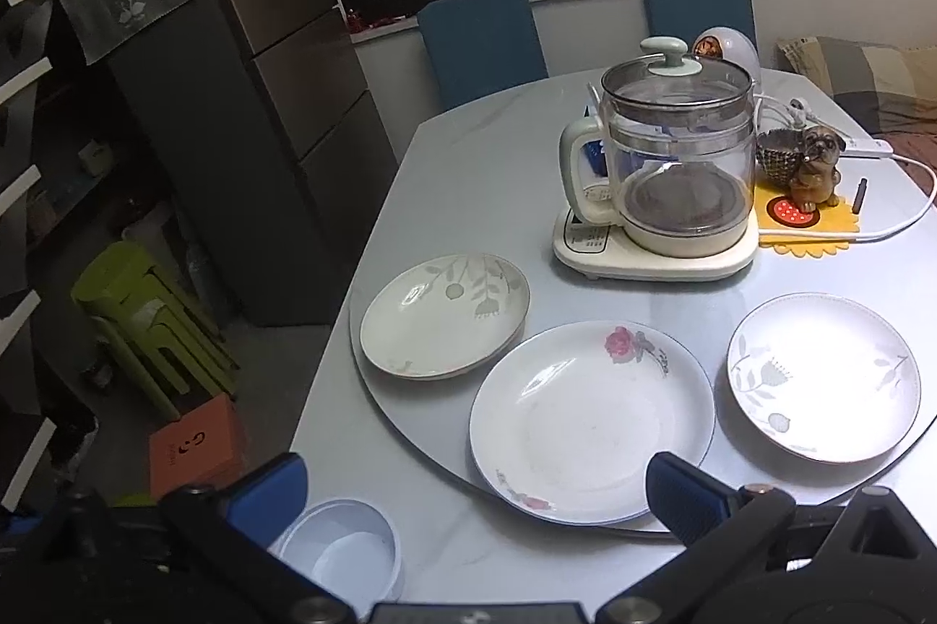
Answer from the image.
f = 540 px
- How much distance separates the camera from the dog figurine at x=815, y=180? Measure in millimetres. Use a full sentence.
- The depth of the dog figurine at x=815, y=180 is 536 millimetres.
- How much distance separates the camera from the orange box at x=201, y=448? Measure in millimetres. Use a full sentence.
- The depth of the orange box at x=201, y=448 is 1490 millimetres.
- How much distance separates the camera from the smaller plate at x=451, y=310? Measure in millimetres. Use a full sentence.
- The depth of the smaller plate at x=451, y=310 is 604 millimetres.
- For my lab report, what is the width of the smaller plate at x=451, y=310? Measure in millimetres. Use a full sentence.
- From the image, the width of the smaller plate at x=451, y=310 is estimated at 185 millimetres.
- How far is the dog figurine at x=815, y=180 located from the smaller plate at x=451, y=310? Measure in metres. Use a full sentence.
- Going straight from the dog figurine at x=815, y=180 to the smaller plate at x=451, y=310 covers 0.469 metres.
